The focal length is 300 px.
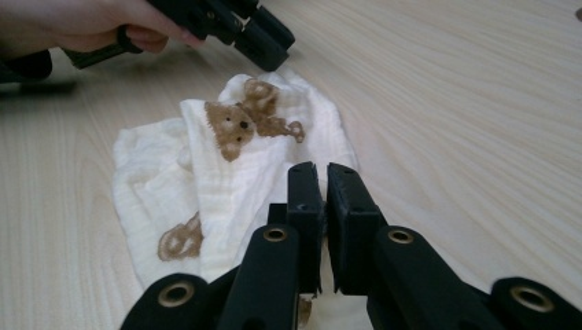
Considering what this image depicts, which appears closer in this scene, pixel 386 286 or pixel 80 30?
pixel 386 286

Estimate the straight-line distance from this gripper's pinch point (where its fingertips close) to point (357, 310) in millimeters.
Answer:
78

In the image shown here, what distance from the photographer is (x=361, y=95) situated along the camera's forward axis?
0.799 ft

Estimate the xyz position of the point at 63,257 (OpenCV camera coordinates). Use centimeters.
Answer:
(-14.0, 5.7, 18.3)

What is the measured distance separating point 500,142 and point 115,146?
0.281 m

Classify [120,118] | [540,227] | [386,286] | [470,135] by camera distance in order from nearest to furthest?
[386,286] < [540,227] < [470,135] < [120,118]

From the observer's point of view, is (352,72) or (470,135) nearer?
(470,135)

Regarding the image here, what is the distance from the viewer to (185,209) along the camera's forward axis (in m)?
0.194

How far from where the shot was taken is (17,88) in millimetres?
311

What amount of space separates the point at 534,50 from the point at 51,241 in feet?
1.307

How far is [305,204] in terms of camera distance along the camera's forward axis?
78mm

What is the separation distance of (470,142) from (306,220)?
17.6cm

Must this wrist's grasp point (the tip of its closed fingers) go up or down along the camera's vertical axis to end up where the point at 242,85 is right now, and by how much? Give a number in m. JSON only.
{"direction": "up", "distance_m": 0.060}

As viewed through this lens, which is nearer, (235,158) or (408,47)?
(235,158)

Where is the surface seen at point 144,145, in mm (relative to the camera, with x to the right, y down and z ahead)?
(-115, -16, 234)

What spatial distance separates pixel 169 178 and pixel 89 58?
8.19 inches

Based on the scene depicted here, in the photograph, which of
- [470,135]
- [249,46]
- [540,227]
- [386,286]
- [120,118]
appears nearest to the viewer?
[386,286]

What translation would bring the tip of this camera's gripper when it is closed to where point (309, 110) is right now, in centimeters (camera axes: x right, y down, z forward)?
(0.6, -4.8, 11.5)

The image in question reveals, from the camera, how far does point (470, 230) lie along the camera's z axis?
165 mm

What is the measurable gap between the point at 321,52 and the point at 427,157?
0.150m

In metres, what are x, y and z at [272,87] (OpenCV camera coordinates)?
(-0.013, -0.054, 0.208)

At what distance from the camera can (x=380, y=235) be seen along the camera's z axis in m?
0.070

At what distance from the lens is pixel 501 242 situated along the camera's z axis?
15.9 cm

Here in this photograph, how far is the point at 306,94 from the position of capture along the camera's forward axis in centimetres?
23.7

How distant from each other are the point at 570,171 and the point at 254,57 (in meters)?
0.230

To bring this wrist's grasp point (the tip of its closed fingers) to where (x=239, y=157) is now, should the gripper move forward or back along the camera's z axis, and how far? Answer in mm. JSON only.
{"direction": "forward", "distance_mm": 64}

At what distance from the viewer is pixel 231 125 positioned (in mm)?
179
